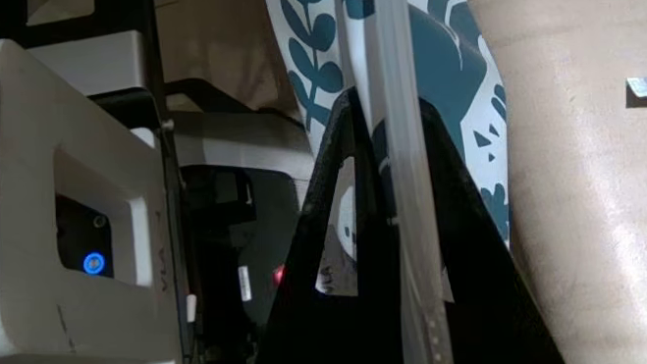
A string stretched from the point at x=282, y=182 to the point at x=628, y=228 would measure 59 cm.
From where the picture was taken, the point at x=256, y=8 is about 112 cm away.
The camera sees the point at x=628, y=228 at a depth of 27 cm.
The z-distance from the camera to the point at x=282, y=182 is 82 cm.
Of the point at x=14, y=266 and the point at x=107, y=303, the one farther from the camera is the point at x=107, y=303.
Ranking the point at x=94, y=16 and the point at x=19, y=310 by depth, the farther comes out as the point at x=94, y=16.
Going straight from the point at x=107, y=303 to the point at x=19, y=310 covers 10 cm.
The direct distance between the point at x=256, y=8 and the point at x=14, y=266 works out to 93 cm.
